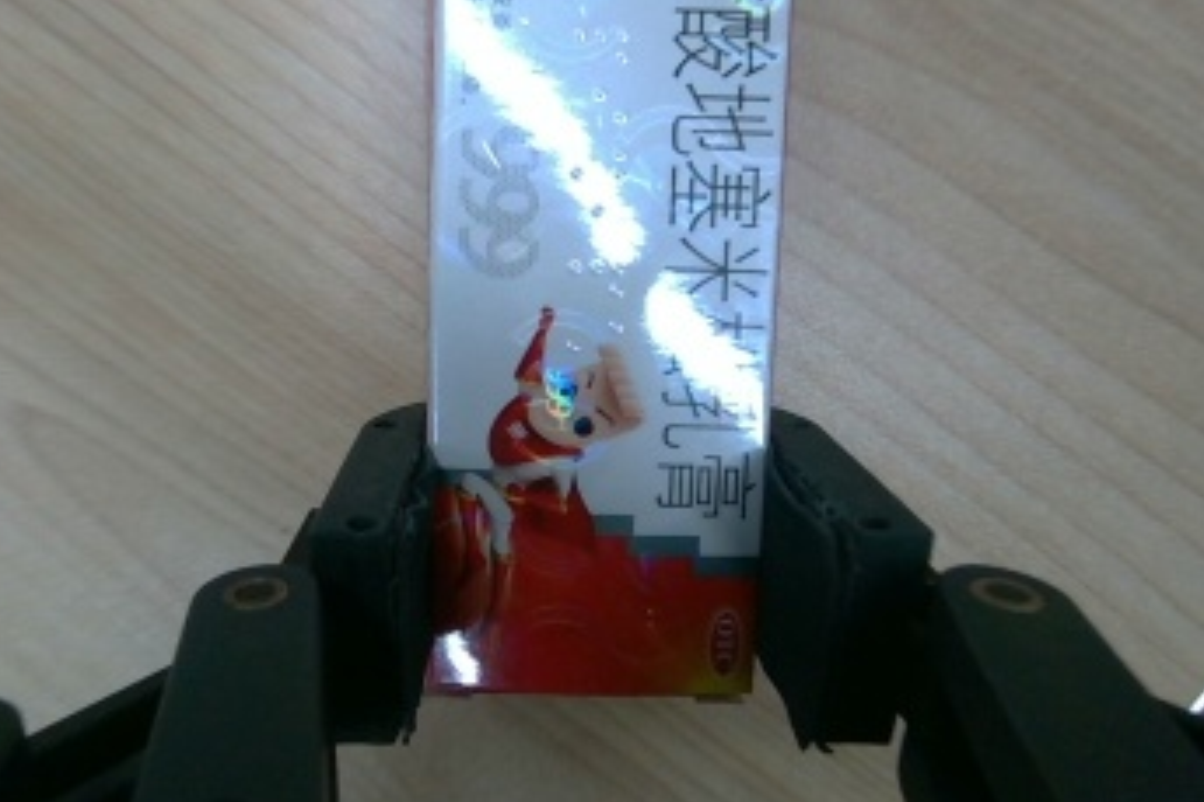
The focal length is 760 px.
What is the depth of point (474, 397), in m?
0.082
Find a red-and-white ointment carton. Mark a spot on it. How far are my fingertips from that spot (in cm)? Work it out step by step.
Where the fingertips would meet: pixel (577, 457), depth ≈ 11.2 cm
Red-and-white ointment carton: pixel (607, 89), depth ≈ 7.8 cm
Forward = object depth - fingertip depth = 7.8 - 11.2 = -3.4 cm
Right of the fingertips ≈ 0.0 cm
Down from the fingertips ≈ -4.0 cm
Distance = sqrt(forward^2 + right^2 + down^2) = sqrt((-3.4)^2 + 0.0^2 + (-4.0)^2) = 5.2 cm
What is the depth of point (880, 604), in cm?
6.9
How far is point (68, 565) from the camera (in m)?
0.126
